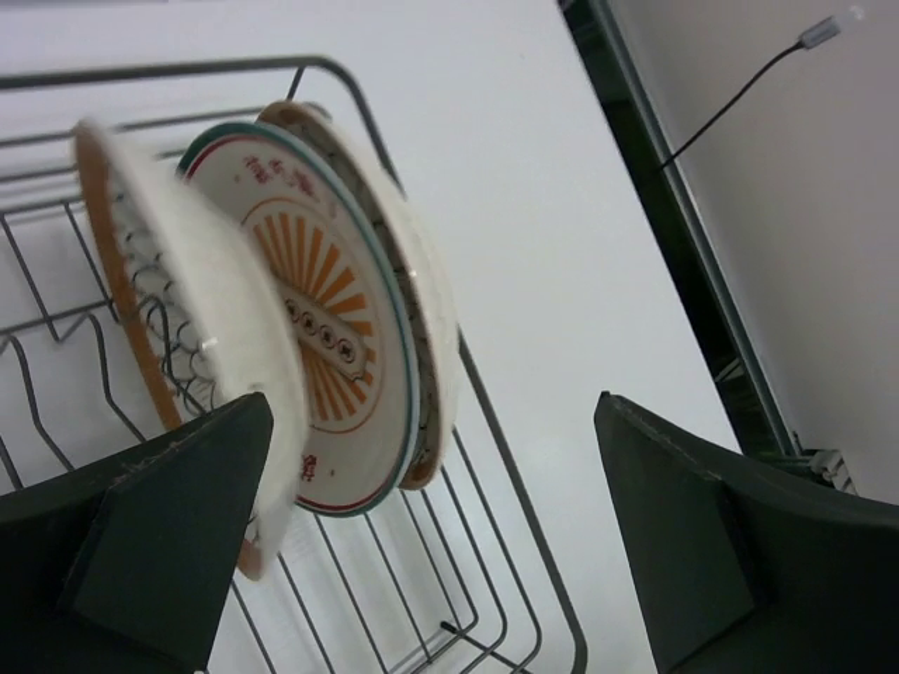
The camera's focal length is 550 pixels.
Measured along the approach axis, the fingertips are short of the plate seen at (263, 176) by 14.3 centimetres.
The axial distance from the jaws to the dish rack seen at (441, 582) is 4.3 centimetres.
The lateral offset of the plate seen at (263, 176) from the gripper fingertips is 8.2 centimetres to the left.
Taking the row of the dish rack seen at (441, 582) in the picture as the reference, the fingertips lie above it.
